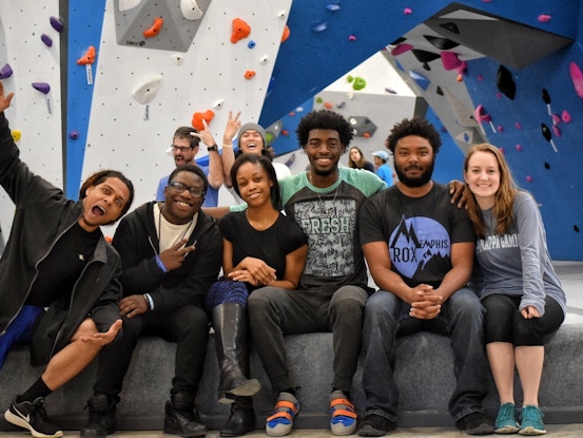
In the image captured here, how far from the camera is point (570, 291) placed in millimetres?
5337

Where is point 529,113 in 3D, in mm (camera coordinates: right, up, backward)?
(2496, 1105, -8614)

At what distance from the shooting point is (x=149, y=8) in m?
6.13

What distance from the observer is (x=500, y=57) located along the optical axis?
8148 millimetres

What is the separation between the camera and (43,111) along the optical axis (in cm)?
612

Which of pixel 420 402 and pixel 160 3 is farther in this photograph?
pixel 160 3

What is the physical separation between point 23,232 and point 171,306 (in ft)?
2.22

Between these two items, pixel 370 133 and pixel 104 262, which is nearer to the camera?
pixel 104 262

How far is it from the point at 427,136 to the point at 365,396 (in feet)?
3.75

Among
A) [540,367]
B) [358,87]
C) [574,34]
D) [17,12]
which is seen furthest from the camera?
[358,87]

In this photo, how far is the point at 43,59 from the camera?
20.0 ft

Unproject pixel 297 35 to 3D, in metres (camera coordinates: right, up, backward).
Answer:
(0.05, 1.53, -6.82)

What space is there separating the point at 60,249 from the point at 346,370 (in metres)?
1.27

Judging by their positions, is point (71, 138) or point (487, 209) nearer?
point (487, 209)

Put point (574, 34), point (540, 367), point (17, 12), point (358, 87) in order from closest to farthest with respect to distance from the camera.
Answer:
point (540, 367)
point (17, 12)
point (574, 34)
point (358, 87)

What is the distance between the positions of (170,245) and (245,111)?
3100 millimetres

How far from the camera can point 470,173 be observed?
11.3ft

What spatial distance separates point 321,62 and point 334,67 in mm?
133

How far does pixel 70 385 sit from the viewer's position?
3.52 metres

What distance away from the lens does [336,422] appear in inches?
126

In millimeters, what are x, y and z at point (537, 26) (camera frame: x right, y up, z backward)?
(2221, 1735, -7435)

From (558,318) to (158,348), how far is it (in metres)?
1.69

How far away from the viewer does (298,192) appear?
3.71 metres
